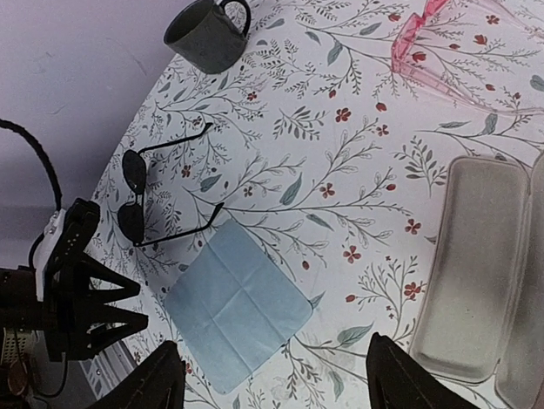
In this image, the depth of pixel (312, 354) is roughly 8.8 in.
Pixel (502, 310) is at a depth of 6.3 in.
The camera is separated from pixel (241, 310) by 10.6 in.
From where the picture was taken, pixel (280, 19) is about 14.8 in away.
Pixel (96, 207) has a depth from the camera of 8.4 in.
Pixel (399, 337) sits 7.7 in from the camera.
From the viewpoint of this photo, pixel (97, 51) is 17.5 in away.
